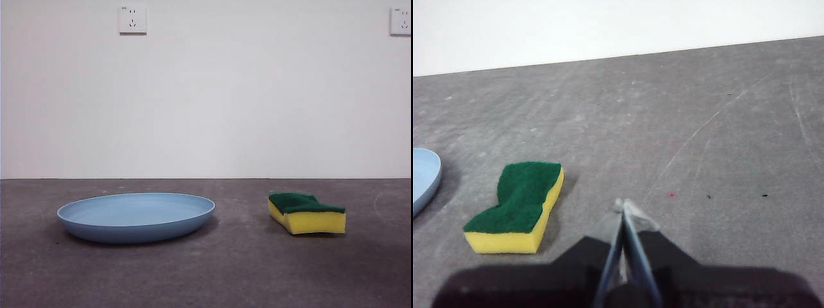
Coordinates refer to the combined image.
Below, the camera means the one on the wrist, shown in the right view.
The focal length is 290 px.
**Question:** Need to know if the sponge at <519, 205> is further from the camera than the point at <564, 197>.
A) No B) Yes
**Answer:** A

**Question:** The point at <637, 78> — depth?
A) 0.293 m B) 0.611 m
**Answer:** B

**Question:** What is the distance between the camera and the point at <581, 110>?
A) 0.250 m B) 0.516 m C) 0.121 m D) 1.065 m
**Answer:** B

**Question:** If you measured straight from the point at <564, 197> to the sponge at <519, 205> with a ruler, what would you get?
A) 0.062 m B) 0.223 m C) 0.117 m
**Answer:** A

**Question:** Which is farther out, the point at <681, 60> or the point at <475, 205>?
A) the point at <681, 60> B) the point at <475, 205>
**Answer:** A

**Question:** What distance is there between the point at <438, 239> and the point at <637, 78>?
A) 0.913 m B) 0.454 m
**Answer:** B

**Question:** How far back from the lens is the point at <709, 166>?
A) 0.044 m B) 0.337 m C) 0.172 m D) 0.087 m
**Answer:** B

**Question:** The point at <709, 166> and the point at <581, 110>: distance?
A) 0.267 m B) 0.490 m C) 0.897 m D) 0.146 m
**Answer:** A

